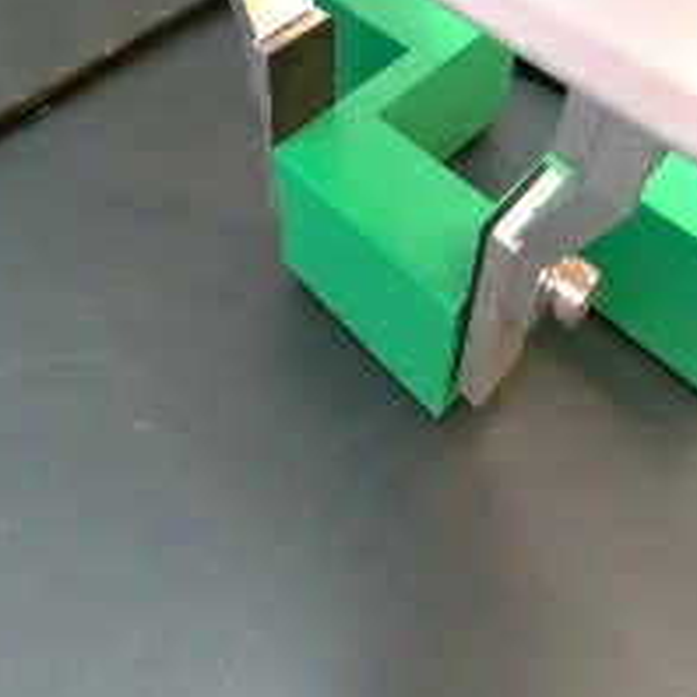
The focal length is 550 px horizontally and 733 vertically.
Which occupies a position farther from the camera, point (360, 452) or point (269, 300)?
point (269, 300)

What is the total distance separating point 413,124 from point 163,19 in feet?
0.436

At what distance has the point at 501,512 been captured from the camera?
12.8 centimetres

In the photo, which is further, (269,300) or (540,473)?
(269,300)

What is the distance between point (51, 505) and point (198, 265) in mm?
69

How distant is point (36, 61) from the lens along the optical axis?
21.6 centimetres

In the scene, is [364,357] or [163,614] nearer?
[163,614]

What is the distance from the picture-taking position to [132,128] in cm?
21.4

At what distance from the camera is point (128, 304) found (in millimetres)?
165

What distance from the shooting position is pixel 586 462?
13.5 centimetres

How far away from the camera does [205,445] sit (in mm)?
138

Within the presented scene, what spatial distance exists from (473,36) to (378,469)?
0.393 feet

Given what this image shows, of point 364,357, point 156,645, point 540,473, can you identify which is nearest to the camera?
point 156,645

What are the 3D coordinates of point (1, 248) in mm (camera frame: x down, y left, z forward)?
(-24, 113, 179)

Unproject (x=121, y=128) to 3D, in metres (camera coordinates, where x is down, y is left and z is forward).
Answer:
(-0.064, 0.088, 0.214)

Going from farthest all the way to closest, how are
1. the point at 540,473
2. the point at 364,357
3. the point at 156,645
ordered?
the point at 364,357 > the point at 540,473 > the point at 156,645

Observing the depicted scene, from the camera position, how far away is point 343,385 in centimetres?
14.8

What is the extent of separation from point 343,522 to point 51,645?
0.213 ft

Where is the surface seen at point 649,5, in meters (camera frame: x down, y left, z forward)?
(-0.029, -0.034, 0.062)

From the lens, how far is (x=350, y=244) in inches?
5.76

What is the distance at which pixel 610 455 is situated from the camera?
0.445 ft

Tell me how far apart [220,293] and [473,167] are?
0.097 metres

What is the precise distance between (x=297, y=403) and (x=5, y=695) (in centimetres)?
7.9
